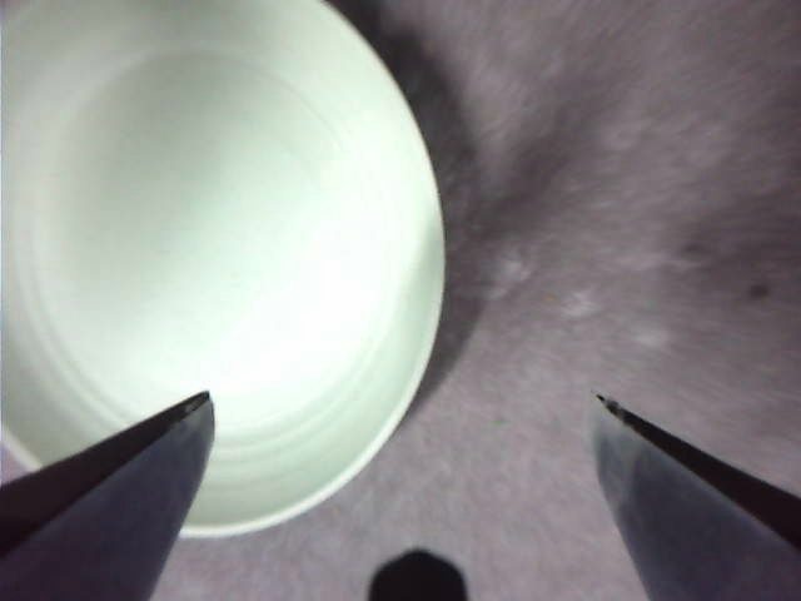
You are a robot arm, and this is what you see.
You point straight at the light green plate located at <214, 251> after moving 7.4 centimetres left and 1.2 centimetres up.
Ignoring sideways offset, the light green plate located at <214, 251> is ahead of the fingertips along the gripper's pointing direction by 9.2 centimetres.
